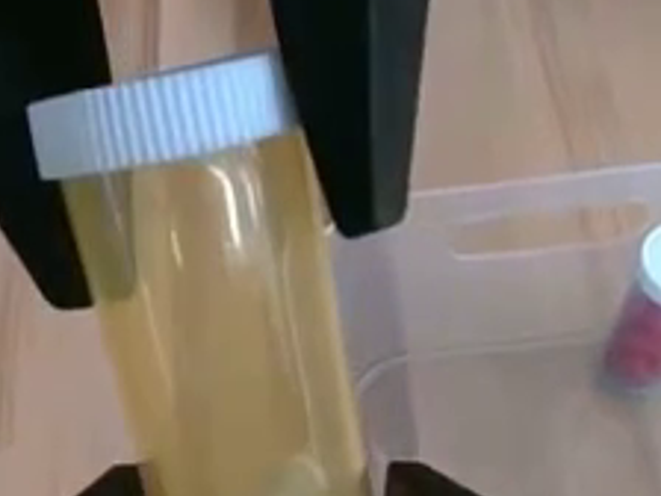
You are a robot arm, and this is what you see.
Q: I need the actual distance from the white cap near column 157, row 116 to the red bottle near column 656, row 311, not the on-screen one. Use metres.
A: Approximately 0.223 m.
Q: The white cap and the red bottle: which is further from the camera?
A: The red bottle.
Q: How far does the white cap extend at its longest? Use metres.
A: Approximately 0.024 m.
